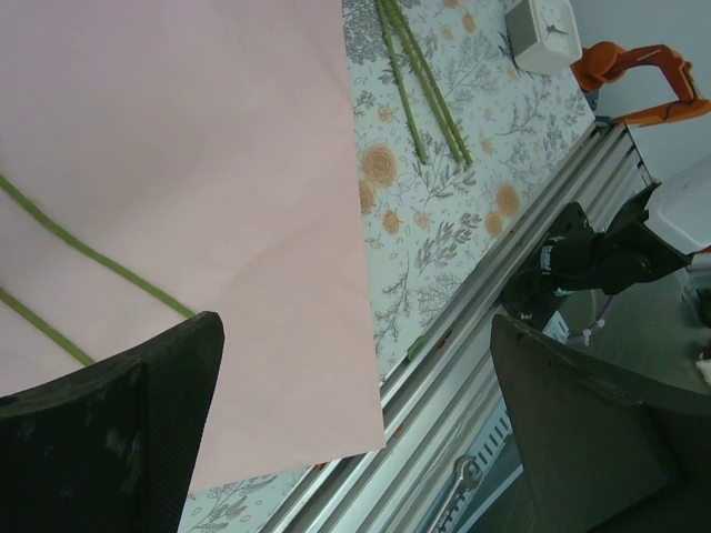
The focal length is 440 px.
> Estimate how far the surface at (291, 205) lies from the surface at (52, 269) in the physical scene. (Unit: cm)
Roughly 17.1 centimetres
> Am I right that the surface at (87, 182) is closer to the camera than the surface at (256, 164), or not?
Yes
> Does the camera see the surface at (291, 205) from a shorter distance than the surface at (398, 98)?
Yes
> how far away is the surface at (547, 157) from the camera in this shot
(Unit: cm)
Roughly 55.1 centimetres
